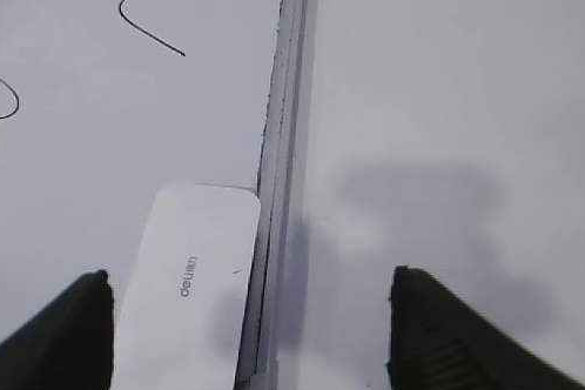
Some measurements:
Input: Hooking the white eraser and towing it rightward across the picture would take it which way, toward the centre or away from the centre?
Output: Toward the centre
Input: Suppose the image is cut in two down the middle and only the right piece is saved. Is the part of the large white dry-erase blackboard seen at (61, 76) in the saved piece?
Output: No
